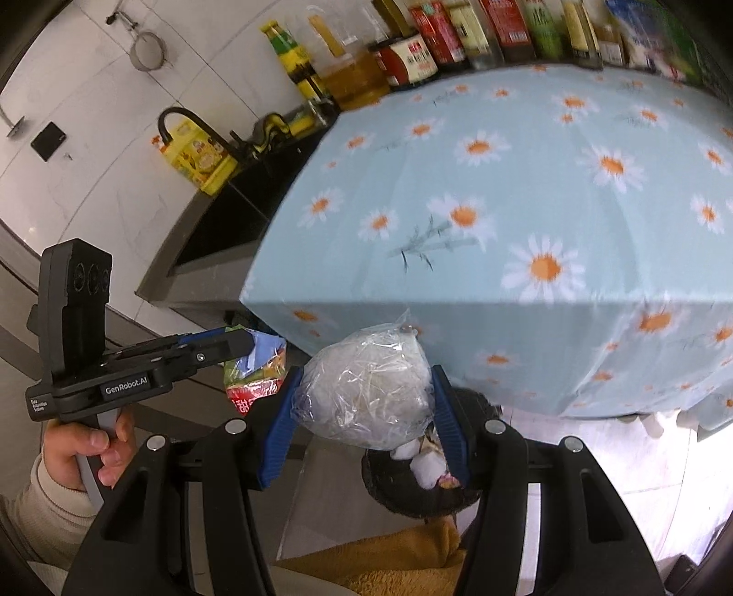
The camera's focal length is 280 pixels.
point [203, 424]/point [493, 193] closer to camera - point [493, 193]
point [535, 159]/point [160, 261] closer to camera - point [535, 159]
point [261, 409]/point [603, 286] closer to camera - point [261, 409]
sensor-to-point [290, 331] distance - 33.8 cm
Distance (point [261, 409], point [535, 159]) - 26.8 cm
